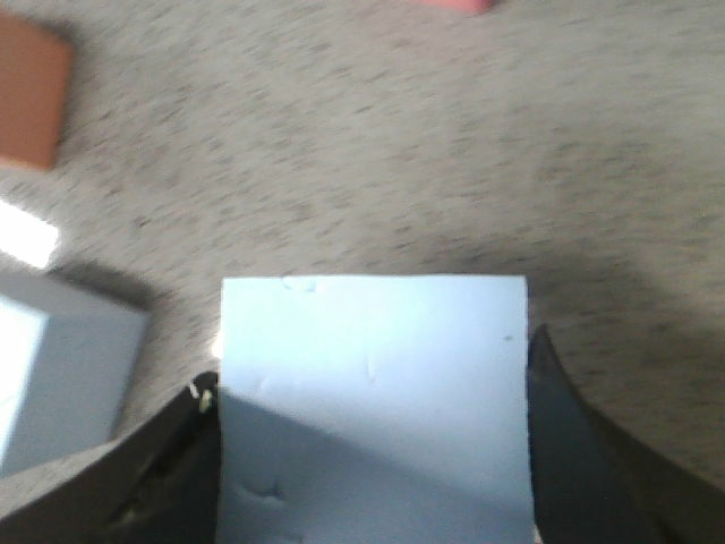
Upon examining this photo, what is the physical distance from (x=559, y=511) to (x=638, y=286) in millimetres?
131

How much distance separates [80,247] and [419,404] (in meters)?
0.201

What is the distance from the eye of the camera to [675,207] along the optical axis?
0.200 meters

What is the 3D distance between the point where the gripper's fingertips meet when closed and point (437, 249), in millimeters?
110

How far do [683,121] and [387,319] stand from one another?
156 mm

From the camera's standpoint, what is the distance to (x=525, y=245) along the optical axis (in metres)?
0.210

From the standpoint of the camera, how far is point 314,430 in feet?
0.362

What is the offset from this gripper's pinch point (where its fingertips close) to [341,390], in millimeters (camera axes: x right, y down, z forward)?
(-6, -6, -6)

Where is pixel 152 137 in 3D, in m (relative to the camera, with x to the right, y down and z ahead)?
(-0.092, -0.054, 0.250)

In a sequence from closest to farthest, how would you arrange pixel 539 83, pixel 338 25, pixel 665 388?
pixel 665 388 < pixel 539 83 < pixel 338 25

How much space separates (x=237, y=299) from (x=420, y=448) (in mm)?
47

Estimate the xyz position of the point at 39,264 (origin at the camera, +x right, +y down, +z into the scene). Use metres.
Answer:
(-0.146, 0.003, 0.256)

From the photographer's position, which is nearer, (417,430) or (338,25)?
(417,430)

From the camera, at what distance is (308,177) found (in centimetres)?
23.2

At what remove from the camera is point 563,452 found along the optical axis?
0.088 m

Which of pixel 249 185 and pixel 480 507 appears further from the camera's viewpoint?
pixel 249 185

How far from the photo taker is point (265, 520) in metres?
0.108

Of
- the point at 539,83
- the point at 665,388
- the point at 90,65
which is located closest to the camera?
the point at 665,388

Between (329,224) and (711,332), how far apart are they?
5.64 inches

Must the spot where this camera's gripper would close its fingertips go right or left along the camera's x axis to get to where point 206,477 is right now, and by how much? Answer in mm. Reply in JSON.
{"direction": "left", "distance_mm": 30}

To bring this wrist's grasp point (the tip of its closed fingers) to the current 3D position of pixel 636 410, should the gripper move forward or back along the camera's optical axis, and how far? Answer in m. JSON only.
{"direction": "forward", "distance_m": 0.080}

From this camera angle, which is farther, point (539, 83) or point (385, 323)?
point (539, 83)

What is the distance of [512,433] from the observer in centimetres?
10.6

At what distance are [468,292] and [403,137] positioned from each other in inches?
4.96

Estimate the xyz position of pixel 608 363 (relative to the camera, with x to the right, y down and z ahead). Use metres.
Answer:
(0.089, 0.037, 0.200)

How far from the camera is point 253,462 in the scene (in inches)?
4.32

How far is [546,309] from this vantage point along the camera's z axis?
20.6cm
